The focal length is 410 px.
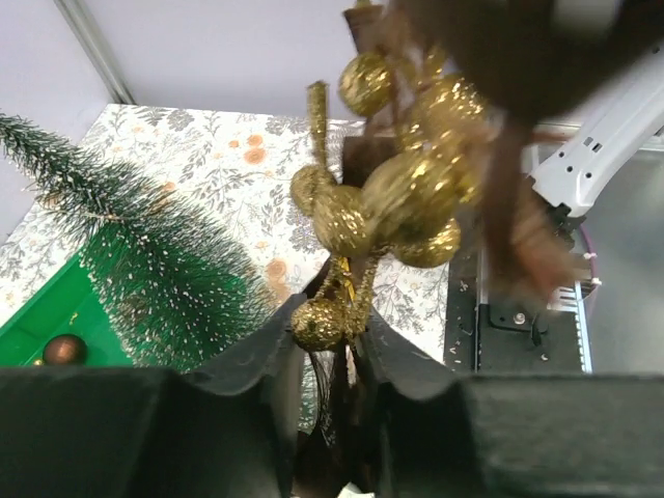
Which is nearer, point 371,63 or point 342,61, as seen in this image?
point 371,63

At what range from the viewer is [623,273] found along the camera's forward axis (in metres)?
0.543

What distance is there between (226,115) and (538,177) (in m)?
0.584

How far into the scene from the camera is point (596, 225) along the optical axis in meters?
0.587

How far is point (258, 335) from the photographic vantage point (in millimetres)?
103

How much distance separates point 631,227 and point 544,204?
0.834 feet

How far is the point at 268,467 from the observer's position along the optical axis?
0.067 metres

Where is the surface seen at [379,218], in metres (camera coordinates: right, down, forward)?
(0.011, -0.008, 0.098)

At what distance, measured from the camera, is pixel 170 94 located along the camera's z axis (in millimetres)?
832

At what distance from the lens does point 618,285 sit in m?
0.534

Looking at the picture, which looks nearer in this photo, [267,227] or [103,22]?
[267,227]

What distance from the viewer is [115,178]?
0.723 ft

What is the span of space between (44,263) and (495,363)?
673 mm

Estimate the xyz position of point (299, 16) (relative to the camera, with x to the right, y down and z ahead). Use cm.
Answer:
(-5.5, -37.9, 64.3)

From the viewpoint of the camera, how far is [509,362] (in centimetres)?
48.7

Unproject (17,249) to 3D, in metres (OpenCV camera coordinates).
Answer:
(-0.508, -0.005, 0.642)

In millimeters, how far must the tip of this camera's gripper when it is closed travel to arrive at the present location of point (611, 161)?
379

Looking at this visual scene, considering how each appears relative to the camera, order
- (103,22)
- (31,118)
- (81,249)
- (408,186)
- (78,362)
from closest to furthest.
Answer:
1. (408,186)
2. (81,249)
3. (78,362)
4. (31,118)
5. (103,22)

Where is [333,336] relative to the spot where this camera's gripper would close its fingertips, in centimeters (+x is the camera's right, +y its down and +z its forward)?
(0.2, 0.4, -3.6)

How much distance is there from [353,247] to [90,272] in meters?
0.184

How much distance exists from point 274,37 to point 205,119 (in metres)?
0.208

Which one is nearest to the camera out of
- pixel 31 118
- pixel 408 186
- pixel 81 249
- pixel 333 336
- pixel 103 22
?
pixel 408 186

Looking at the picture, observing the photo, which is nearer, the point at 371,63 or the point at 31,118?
the point at 371,63

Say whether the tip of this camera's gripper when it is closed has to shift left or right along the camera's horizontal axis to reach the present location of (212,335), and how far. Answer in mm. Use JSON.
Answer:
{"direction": "left", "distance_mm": 76}

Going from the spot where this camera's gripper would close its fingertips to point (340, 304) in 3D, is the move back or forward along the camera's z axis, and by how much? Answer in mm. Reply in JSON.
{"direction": "back", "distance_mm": 32}

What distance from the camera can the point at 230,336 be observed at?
26.6cm

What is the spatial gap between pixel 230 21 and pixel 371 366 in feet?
2.433
